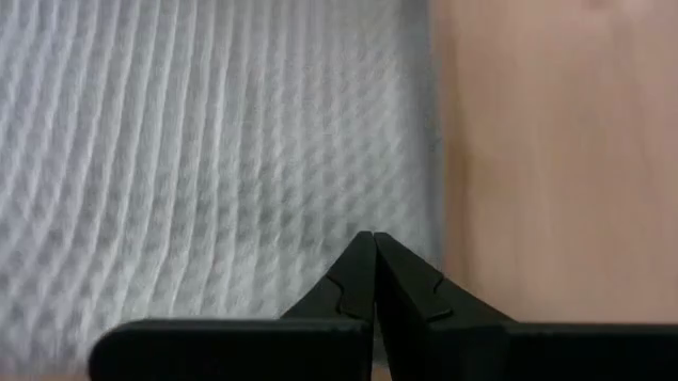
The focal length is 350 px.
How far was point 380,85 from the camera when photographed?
13.9 cm

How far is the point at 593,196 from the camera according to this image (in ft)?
0.45

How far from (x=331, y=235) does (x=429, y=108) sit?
6.5 centimetres

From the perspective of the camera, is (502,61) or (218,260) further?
(502,61)

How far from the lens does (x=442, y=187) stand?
130mm

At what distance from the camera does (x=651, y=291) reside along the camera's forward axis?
12.7 centimetres

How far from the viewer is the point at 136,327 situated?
0.117 ft

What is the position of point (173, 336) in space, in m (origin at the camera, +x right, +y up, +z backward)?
(-0.017, -0.015, -0.035)

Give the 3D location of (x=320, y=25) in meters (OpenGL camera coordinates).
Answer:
(-0.008, 0.068, -0.143)

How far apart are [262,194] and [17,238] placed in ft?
0.25

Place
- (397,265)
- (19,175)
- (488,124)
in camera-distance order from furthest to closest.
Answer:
1. (488,124)
2. (19,175)
3. (397,265)

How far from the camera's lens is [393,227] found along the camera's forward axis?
122 millimetres

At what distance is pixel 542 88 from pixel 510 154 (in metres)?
0.04

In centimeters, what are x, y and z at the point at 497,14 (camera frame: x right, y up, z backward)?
(7.3, 8.1, -15.8)

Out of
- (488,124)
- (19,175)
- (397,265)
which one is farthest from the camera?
(488,124)

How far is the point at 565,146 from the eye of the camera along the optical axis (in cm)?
14.2

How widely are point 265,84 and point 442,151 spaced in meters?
0.07

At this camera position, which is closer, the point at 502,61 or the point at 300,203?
the point at 300,203

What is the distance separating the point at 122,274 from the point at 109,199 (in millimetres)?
26

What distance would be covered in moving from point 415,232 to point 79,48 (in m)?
0.14

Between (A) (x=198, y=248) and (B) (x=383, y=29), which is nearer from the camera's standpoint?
(A) (x=198, y=248)

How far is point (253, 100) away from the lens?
0.13 m

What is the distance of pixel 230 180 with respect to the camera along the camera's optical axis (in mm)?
121
